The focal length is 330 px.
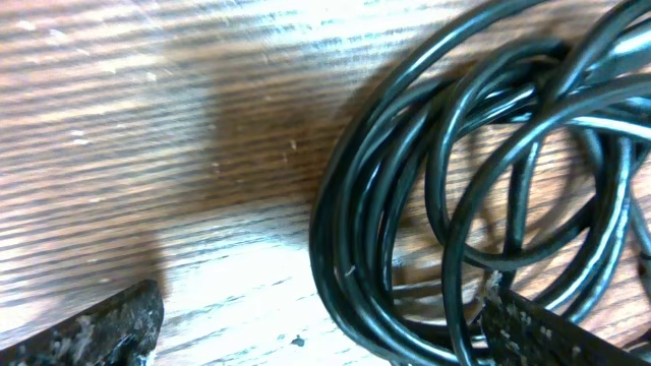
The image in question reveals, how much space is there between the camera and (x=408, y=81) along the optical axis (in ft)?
0.284

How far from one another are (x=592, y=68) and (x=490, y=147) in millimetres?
30

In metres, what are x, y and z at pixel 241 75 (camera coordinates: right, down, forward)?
(-0.022, -0.027, 0.084)

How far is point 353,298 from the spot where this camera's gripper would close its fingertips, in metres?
0.009

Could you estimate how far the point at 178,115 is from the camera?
0.085m

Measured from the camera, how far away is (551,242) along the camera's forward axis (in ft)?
0.339

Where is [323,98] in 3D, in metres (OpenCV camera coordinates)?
(-0.001, -0.023, 0.088)

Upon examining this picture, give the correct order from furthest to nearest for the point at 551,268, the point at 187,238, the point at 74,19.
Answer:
the point at 551,268 > the point at 187,238 > the point at 74,19

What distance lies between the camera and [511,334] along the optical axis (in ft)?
0.270

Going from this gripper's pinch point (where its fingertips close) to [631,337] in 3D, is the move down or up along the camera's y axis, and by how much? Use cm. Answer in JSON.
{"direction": "down", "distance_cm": 2.9}

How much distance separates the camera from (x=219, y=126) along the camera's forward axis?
0.087m

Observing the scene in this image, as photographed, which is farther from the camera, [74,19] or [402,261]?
[402,261]

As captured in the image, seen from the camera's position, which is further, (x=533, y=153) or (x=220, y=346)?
(x=220, y=346)

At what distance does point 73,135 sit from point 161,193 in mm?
25

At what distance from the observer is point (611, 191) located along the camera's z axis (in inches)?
3.84

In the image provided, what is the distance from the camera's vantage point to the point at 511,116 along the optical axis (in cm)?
9.0

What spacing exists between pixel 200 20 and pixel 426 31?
0.057 meters

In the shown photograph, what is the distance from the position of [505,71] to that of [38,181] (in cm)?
12.5

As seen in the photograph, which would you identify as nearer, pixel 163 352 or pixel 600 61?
pixel 600 61

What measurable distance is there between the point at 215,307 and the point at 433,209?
0.240 feet

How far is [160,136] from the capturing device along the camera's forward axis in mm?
86

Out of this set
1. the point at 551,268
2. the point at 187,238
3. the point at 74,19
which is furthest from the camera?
the point at 551,268

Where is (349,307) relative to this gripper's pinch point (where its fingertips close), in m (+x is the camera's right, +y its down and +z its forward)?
(0.008, 0.003, 0.003)

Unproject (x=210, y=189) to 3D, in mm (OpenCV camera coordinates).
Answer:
(-32, 2, 92)

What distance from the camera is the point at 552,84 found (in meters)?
0.081

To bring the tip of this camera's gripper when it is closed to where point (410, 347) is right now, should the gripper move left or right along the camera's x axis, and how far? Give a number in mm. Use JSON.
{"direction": "right", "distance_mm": 26}

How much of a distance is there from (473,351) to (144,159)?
4.31 inches
